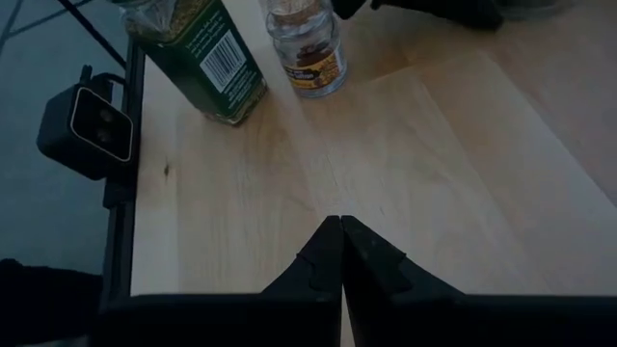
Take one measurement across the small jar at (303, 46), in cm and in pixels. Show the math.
Actual span ~ 3.9 cm
Edges: (278, 52), (339, 38)
Span in pixels = sqrt((339 - 278)**2 + (52 - 38)**2) = 63 px
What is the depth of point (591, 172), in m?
0.145
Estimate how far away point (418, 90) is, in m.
0.191
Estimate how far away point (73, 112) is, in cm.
18.9
